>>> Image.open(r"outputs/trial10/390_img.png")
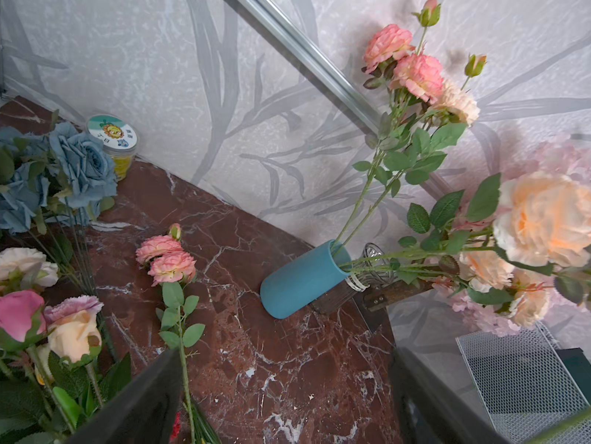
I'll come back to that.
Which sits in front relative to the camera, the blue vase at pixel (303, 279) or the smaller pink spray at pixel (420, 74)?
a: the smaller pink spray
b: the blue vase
a
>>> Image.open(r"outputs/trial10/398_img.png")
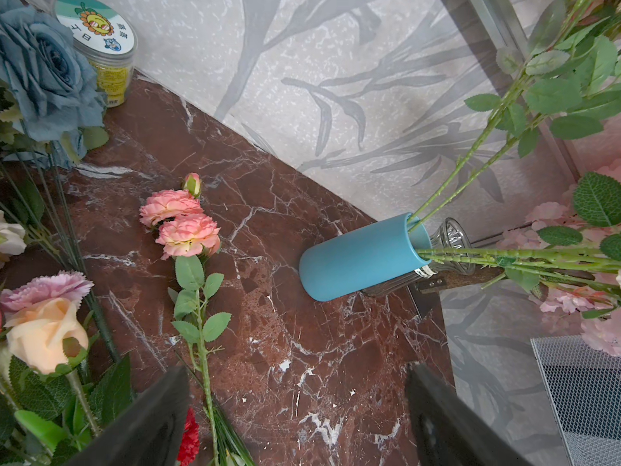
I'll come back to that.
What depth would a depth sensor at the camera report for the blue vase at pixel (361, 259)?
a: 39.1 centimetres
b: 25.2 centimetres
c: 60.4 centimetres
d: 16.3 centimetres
a
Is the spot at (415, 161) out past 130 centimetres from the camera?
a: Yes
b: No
b
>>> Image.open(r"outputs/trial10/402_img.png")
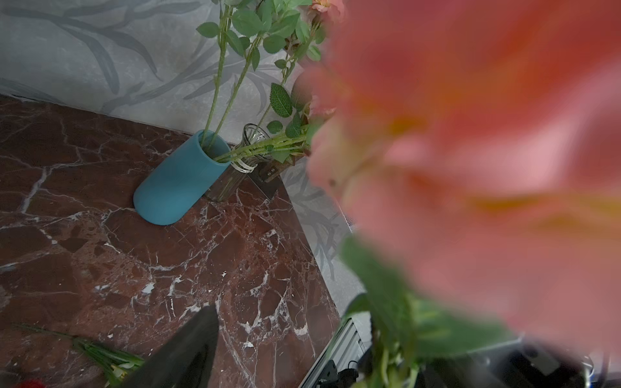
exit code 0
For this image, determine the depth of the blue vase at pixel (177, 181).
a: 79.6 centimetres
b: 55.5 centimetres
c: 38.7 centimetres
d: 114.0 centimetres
c
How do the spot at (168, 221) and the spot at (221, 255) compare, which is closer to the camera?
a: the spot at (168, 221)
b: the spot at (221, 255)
a
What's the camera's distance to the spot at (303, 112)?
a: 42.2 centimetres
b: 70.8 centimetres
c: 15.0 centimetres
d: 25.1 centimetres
d
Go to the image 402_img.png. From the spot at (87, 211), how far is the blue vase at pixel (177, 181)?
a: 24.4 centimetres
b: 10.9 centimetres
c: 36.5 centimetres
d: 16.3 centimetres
d
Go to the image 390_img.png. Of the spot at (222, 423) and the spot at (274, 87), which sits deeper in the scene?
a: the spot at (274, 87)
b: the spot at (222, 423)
a
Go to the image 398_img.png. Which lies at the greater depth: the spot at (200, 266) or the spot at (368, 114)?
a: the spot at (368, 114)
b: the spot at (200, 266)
a
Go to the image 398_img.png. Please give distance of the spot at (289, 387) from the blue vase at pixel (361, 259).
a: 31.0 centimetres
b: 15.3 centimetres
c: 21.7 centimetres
c
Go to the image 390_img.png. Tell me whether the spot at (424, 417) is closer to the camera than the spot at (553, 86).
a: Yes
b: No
a
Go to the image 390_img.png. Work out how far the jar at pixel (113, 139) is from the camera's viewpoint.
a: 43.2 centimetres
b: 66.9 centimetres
a
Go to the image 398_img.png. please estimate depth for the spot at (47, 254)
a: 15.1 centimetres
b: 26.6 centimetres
b
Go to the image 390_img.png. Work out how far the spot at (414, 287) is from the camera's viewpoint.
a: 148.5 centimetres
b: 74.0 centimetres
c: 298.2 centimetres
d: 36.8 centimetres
b
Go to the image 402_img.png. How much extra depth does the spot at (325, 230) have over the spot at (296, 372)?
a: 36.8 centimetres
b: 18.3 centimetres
a
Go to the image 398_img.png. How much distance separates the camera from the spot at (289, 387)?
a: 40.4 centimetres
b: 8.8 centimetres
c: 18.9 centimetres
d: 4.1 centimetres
a
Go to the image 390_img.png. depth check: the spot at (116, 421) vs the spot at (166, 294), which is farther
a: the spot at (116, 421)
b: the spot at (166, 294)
b
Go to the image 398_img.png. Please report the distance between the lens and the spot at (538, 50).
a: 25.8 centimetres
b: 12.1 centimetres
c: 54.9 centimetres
a
